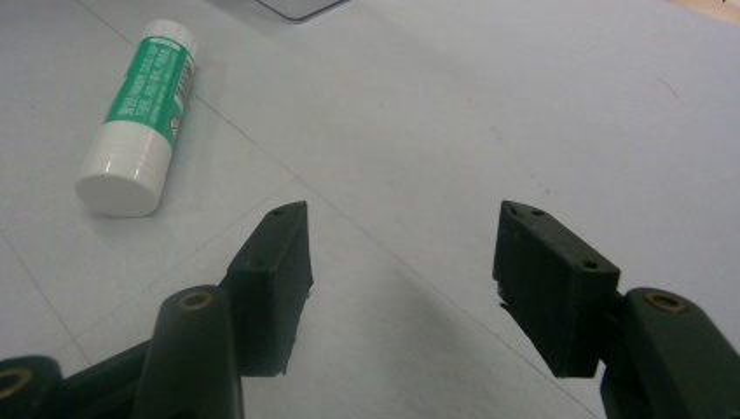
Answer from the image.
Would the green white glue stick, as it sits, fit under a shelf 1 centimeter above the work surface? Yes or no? no
